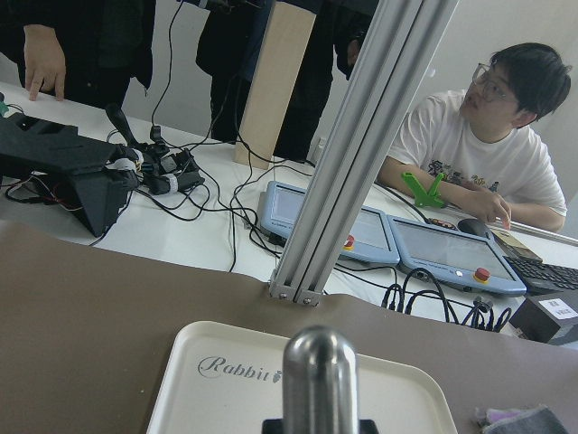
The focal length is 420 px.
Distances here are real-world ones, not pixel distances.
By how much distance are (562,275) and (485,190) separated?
326mm

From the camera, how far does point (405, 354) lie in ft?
1.742

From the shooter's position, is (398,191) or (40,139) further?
(398,191)

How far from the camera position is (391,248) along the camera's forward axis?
35.26 inches

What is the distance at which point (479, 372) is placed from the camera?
54.7 cm

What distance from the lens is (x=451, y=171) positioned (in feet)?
4.406

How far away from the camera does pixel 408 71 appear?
399 millimetres

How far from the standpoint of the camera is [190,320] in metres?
0.469

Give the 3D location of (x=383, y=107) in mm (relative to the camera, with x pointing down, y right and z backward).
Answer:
(-111, 93, -417)

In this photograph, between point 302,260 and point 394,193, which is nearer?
point 302,260

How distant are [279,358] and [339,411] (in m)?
0.356

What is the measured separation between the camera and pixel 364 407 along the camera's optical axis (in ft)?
1.448

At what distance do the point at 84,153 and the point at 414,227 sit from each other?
0.740 m

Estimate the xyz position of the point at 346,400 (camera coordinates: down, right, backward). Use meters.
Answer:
(0.053, 0.017, -0.123)

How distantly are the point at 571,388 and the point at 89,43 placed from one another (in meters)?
1.357

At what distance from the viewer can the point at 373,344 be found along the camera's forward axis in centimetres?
52.7

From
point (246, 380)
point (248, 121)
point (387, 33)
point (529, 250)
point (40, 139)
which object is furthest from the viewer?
point (529, 250)

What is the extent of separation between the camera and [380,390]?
0.469m

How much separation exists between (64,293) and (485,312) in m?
0.640

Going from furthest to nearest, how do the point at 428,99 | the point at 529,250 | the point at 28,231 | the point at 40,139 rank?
1. the point at 428,99
2. the point at 529,250
3. the point at 40,139
4. the point at 28,231

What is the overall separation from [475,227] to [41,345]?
3.477ft

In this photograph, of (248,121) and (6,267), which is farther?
(248,121)

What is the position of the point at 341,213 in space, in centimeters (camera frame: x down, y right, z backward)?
(-0.6, 6.0, -48.0)
